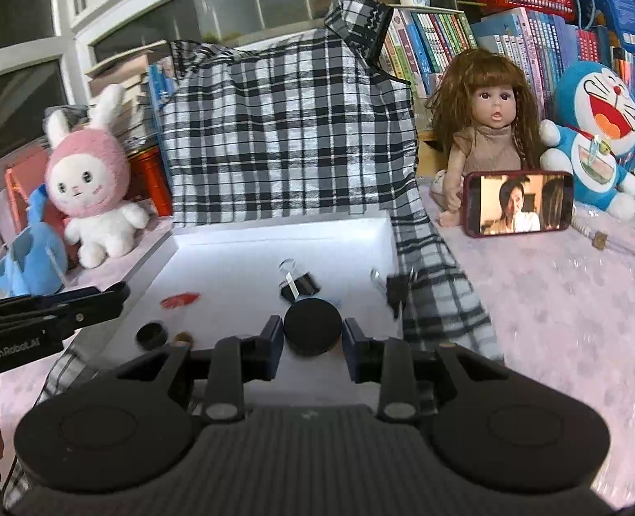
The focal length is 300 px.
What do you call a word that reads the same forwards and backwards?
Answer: It is called a palindrome.
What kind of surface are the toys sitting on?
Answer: A pale pink patterned surface
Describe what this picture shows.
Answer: A black gripper reaches over a white tray holding small items, with a checked cloth, toys, a phone and rows of books behind it.
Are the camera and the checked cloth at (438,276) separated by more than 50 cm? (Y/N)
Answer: N
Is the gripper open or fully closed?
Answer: It is partly open, with its jaws apart and a round black object between them.
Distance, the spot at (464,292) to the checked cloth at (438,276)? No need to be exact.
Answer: 3 cm
